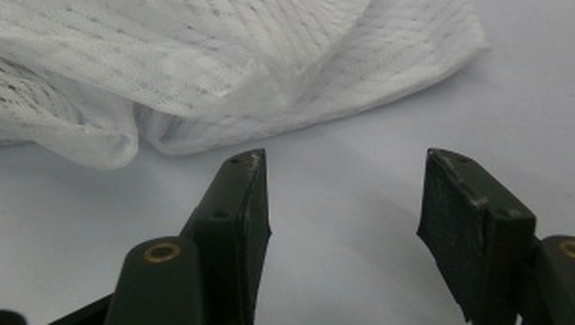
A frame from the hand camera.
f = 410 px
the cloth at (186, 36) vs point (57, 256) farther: point (57, 256)
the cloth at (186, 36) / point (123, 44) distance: 19 mm
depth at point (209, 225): 74 mm
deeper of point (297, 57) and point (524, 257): point (297, 57)
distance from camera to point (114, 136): 146 mm
